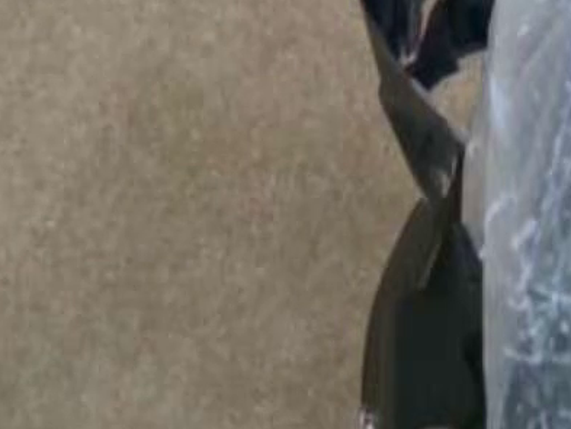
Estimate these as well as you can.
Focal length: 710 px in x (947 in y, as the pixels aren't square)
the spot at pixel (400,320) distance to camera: 12.3 centimeters
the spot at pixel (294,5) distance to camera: 48.2 centimeters
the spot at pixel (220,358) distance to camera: 38.9 centimeters
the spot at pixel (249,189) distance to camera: 42.8 centimeters
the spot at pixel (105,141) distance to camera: 43.2 centimeters
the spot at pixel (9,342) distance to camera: 38.6 centimeters
